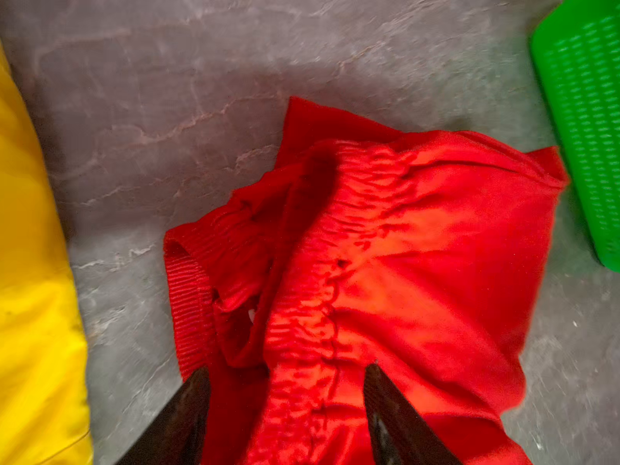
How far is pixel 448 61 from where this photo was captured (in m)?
0.292

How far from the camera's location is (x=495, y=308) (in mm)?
222

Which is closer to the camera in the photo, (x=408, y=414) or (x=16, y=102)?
(x=408, y=414)

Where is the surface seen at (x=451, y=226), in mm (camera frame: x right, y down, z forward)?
(96, -4, 190)

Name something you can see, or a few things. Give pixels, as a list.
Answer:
- green perforated basket [610,120]

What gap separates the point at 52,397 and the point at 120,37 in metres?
0.217

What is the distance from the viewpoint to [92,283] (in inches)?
6.19

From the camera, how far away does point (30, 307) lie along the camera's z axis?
0.128 metres

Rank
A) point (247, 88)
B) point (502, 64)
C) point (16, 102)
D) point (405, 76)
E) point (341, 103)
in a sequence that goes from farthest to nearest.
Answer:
1. point (502, 64)
2. point (405, 76)
3. point (341, 103)
4. point (247, 88)
5. point (16, 102)

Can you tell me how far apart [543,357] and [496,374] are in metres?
0.158

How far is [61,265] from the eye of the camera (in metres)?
0.139

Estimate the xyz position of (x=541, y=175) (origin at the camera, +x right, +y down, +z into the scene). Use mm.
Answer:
(174, -41, 216)

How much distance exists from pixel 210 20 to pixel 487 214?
9.83 inches

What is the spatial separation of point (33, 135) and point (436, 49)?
13.83 inches

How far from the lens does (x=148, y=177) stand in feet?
0.569

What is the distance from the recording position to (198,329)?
0.498ft

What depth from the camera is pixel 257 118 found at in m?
0.206

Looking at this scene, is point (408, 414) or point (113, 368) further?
point (113, 368)
